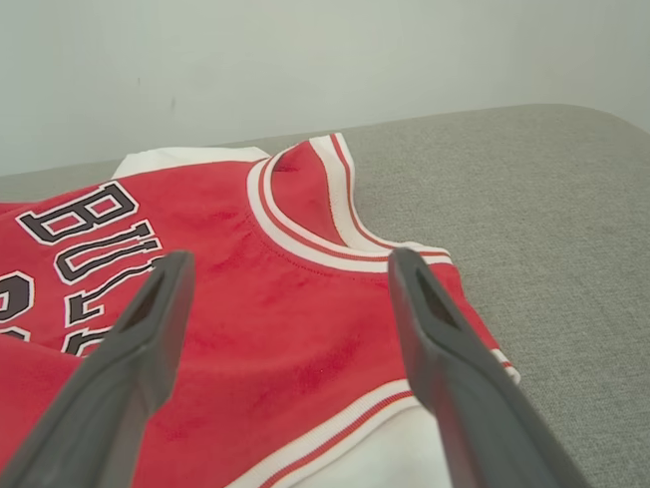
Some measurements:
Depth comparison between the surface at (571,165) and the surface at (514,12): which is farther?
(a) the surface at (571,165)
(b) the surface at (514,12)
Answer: b
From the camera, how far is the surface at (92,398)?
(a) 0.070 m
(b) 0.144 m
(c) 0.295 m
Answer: a
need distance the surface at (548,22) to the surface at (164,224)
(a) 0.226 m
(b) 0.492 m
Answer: b
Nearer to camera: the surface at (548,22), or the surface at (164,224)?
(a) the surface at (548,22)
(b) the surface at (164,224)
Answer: b
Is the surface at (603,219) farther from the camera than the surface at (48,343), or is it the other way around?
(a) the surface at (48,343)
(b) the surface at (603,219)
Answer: b
